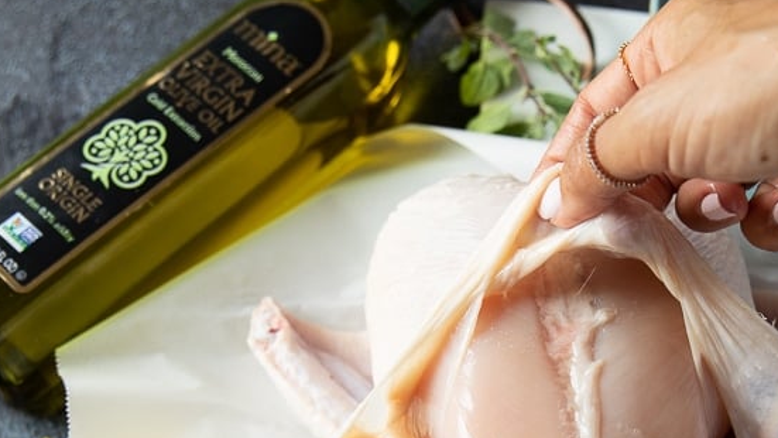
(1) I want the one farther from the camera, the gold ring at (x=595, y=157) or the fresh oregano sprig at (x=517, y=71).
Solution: fresh oregano sprig
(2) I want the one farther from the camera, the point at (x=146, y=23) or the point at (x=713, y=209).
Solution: point at (x=146, y=23)
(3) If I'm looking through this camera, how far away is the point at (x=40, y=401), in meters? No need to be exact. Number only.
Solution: 0.72
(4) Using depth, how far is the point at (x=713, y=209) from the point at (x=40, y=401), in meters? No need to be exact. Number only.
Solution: 0.28
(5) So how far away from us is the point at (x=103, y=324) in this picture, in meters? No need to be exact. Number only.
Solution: 0.69
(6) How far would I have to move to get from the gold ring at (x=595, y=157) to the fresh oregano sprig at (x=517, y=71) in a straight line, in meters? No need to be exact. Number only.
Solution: 0.24
